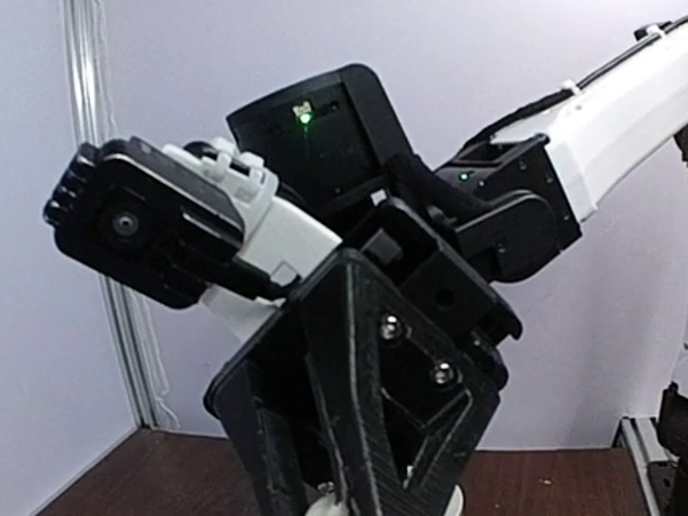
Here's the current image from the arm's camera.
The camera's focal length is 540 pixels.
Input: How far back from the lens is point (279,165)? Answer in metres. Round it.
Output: roughly 0.22 m
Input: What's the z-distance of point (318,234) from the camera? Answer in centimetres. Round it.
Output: roughly 18 cm
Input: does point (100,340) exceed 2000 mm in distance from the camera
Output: no
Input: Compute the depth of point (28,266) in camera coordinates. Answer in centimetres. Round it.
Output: roughly 64 cm
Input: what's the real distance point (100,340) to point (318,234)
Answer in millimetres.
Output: roughly 703 mm
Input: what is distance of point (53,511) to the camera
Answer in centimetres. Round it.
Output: roughly 56 cm
